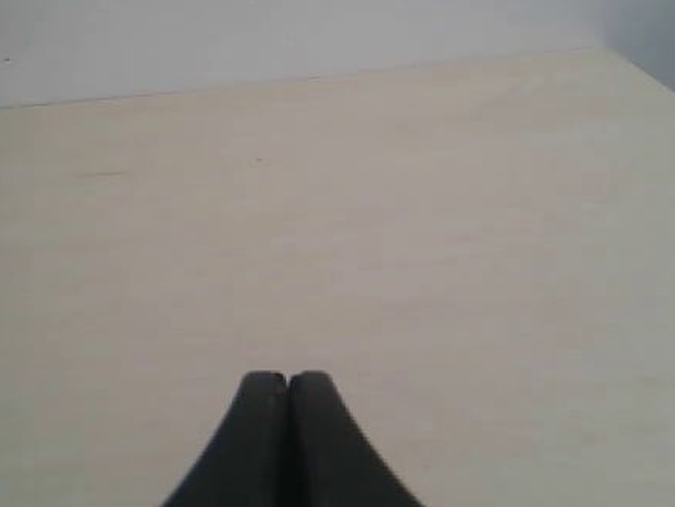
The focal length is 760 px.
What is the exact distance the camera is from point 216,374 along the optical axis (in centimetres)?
37.9

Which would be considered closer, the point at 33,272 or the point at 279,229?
the point at 33,272

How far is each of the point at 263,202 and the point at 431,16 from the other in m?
0.273

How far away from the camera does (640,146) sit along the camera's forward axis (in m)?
0.576

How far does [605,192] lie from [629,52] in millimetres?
281

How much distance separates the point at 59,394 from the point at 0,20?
37.1cm

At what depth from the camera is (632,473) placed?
0.339 meters

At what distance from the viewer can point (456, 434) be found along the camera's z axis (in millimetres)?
352

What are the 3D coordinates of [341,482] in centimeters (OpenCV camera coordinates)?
(0.0, 2.5, 8.5)

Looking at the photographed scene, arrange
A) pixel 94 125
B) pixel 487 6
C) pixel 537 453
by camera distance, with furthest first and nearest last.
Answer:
pixel 487 6
pixel 94 125
pixel 537 453

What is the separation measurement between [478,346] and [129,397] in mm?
175

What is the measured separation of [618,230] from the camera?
486mm

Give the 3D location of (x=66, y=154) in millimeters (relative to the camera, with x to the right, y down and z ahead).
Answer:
(-205, -75, 566)

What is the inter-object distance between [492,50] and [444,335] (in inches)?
15.29

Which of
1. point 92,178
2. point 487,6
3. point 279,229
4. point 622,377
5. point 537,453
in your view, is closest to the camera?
point 537,453

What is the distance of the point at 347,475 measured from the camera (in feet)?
0.284

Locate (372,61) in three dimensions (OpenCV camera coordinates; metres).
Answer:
(0.032, -0.173, 0.688)

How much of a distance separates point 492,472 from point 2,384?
233 millimetres

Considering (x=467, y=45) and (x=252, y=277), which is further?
(x=467, y=45)

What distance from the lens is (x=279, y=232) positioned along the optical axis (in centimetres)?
48.1

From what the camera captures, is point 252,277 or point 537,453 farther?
point 252,277

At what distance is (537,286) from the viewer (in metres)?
0.439

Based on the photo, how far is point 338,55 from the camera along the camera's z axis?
678 millimetres
